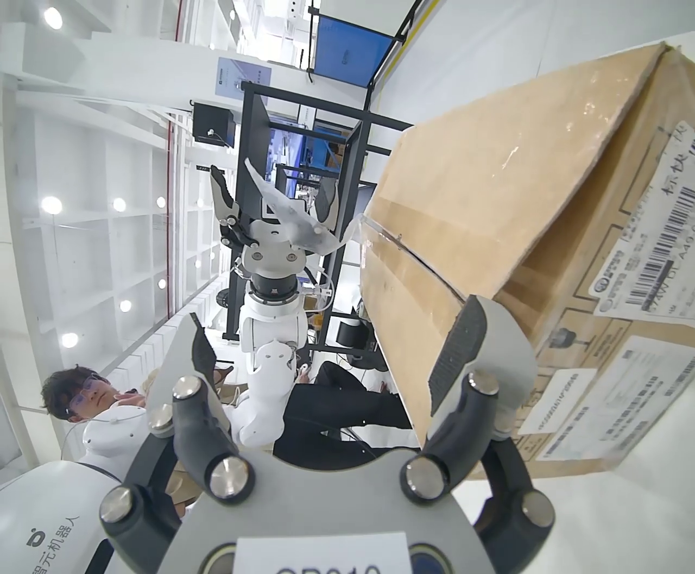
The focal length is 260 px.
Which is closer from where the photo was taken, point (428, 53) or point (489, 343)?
point (489, 343)

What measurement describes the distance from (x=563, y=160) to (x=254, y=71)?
3810 millimetres

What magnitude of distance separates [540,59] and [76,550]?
1879 mm

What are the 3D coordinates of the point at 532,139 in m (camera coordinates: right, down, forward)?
(0.095, -0.074, 0.120)

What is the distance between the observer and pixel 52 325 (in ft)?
10.486

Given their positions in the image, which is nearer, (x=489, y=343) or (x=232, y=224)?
(x=489, y=343)

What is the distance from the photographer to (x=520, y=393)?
0.075 meters

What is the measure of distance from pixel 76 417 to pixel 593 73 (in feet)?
4.588

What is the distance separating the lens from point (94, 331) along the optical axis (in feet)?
12.592

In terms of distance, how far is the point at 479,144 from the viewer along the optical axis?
155 millimetres

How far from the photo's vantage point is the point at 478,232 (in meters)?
0.142

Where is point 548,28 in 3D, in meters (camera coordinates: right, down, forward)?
(0.892, -1.120, 0.949)

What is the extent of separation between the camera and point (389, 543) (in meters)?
0.047

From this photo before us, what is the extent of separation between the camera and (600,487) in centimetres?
20.6

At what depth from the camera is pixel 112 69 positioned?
2661mm

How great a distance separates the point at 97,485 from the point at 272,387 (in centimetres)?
28.1

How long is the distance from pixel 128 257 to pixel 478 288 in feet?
17.976

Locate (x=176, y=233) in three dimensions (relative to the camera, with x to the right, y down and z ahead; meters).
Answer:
(-3.005, -1.065, 4.822)

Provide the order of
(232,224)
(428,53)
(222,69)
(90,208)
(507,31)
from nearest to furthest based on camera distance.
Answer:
(232,224) < (507,31) < (428,53) < (222,69) < (90,208)

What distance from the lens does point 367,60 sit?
3015 millimetres

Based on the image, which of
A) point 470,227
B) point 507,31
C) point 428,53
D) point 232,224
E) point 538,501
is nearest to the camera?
point 538,501

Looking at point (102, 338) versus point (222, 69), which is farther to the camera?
point (102, 338)

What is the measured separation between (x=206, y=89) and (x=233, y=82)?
1.074ft
